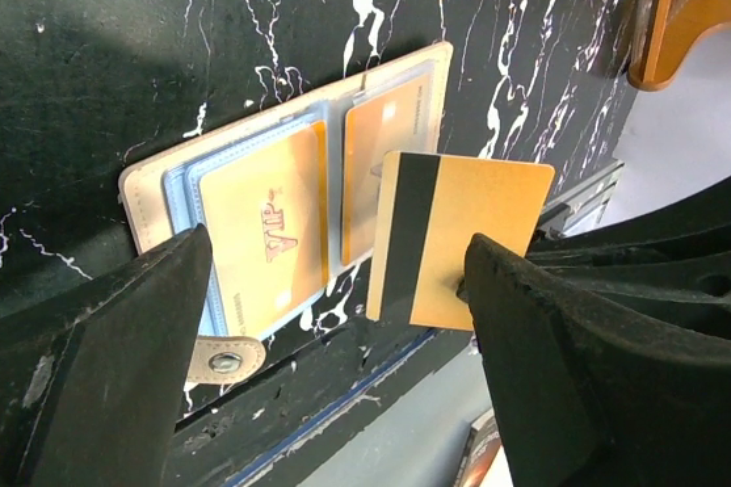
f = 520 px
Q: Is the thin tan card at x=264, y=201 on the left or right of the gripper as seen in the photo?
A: Left
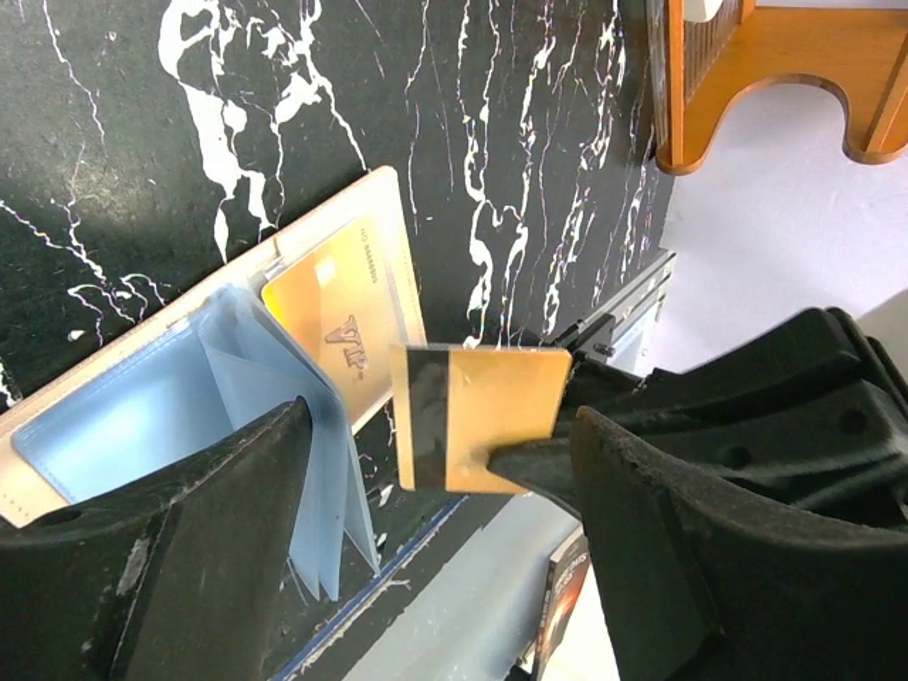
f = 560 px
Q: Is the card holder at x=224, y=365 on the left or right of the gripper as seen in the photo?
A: Left
